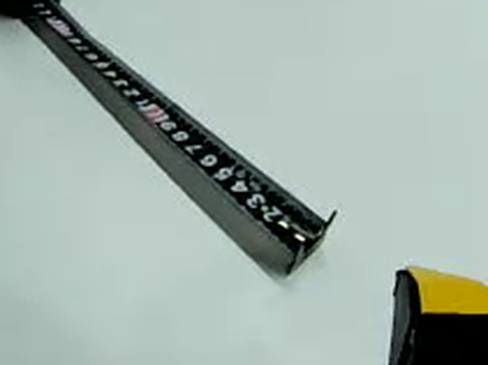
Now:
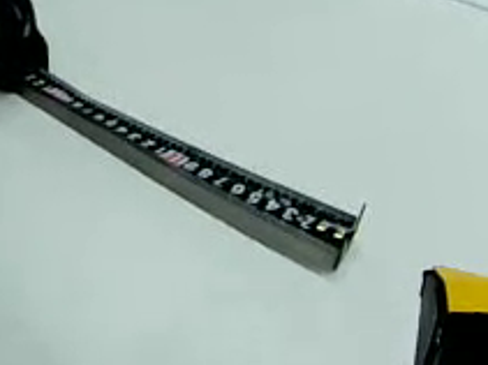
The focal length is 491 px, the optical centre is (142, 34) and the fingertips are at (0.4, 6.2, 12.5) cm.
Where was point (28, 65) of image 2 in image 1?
out of view
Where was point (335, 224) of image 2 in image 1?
[299, 224]
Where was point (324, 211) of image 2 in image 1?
[293, 206]
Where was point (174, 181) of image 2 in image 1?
[149, 139]
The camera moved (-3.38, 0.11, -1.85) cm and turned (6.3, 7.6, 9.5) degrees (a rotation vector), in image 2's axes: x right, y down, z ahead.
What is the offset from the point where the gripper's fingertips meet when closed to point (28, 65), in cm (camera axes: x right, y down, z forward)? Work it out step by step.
Same point in image 1: out of view, so can't triangulate
Estimated depth ≈ 32.9 cm
Right of the camera ≈ -7.8 cm
Down from the camera ≈ 2.1 cm
Offset = (right, down, depth) - fingertips = (-7.8, 2.1, 32.9) - (0.4, 6.2, 12.5) = (-8.2, -4.1, 20.4) cm
Between the fingers? no
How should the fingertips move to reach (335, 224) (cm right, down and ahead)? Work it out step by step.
Same point in image 1: (299, 224)
Lens distortion: too large to triangulate
Estimated depth ≈ 19.8 cm
Right of the camera ≈ 8.7 cm
Down from the camera ≈ 8.6 cm
Offset = (right, down, depth) - fingertips = (8.7, 8.6, 19.8) - (0.4, 6.2, 12.5) = (8.3, 2.4, 7.3) cm
Between the fingers? no
